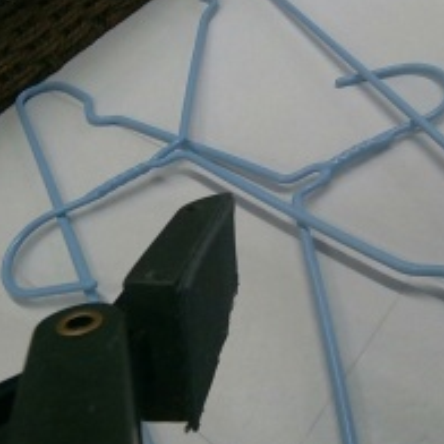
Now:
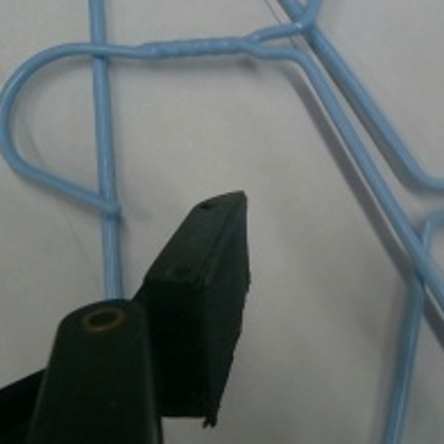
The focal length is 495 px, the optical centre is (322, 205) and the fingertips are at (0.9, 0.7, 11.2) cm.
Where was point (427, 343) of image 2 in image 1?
[331, 270]
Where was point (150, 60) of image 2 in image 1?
[95, 201]
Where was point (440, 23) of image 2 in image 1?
[266, 106]
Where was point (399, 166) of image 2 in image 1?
[270, 182]
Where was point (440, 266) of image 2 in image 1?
[316, 216]
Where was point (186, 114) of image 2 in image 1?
[126, 220]
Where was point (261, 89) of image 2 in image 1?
[170, 187]
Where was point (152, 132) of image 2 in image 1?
[107, 239]
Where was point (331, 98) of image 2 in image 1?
[215, 167]
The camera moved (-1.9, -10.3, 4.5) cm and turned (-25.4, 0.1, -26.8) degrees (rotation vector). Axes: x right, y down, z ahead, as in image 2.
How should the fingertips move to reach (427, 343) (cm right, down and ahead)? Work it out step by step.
In image 1: (331, 270)
Lens distortion: small
Corrected for the turn = (331, 270) rotated by (25.4, -0.1, 26.8) degrees = (352, 50)
Parallax in y = 50 − 343 = -293 px
Pixels from centre = 50 − 205 = -155 px
Depth = (focal length × move down − pixels from centre × move ahead) / parallax = (495 × (-10.3) − (-155) × 4.5) / (-293) = (-5098.5 − (-697.5)) / (-293) = -4401 / (-293) = 15.0 cm
Right of the camera = (x − centre x) × depth / focal length = (427 − 322) × 15.0 / 495 = 3.2 cm
Down from the camera = (y − centre y) × depth / focal length = (343 − 205) × 15.0 / 495 = 4.2 cm
From the fingertips = (right, down, depth) − fingertips = (3.2, 4.2, 15.0) − (0.9, 0.7, 11.2) = (2.3, 3.5, 3.8) cm
If I closed now, would that point be between the fingertips? no
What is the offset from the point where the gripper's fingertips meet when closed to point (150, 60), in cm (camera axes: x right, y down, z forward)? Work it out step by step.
In image 1: (95, 201)
Lens distortion: small
Corrected for the turn = (95, 201) rotated by (25.4, -0.1, 26.8) degrees = (144, -154)
Parallax in y = -154 − 60 = -214 px
Pixels from centre = -154 − 205 = -359 px
Depth = (focal length × move down − pixels from centre × move ahead) / parallax = (495 × (-10.3) − (-359) × 4.5) / (-214) = (-5098.5 − (-1615.5)) / (-214) = -3483 / (-214) = 16.3 cm
Right of the camera = (x − centre x) × depth / focal length = (150 − 322) × 16.3 / 495 = -5.7 cm
Down from the camera = (y − centre y) × depth / focal length = (60 − 205) × 16.3 / 495 = -4.8 cm
From the fingertips = (right, down, depth) − fingertips = (-5.7, -4.8, 16.3) − (0.9, 0.7, 11.2) = (-6.6, -5.5, 5.1) cm
If I closed now, would that point be between the fingertips? no
